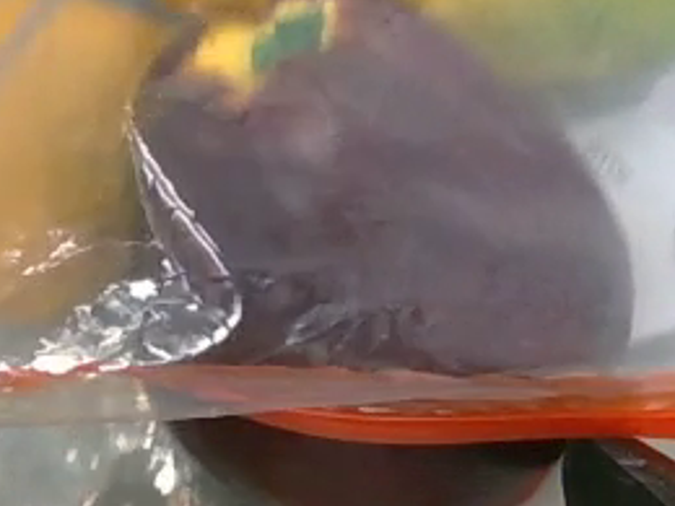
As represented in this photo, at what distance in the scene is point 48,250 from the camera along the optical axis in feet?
0.536

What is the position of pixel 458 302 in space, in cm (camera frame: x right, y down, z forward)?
(1.7, 0.7, 14.9)

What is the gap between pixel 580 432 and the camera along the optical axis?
0.141m

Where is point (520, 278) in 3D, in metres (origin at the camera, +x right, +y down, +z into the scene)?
(0.027, 0.004, 0.152)

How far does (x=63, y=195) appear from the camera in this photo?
164 mm

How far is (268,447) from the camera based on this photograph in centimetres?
16.3

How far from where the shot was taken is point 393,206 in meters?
0.150

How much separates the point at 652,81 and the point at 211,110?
10.4cm

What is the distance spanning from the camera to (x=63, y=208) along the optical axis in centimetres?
16.3

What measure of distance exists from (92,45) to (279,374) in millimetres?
66

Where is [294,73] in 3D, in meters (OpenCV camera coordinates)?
(-0.007, -0.027, 0.156)

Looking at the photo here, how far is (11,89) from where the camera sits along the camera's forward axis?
6.63 inches

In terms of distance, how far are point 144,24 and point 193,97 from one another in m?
0.020

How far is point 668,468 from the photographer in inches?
4.75

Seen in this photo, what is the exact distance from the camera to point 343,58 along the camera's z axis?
0.158 m
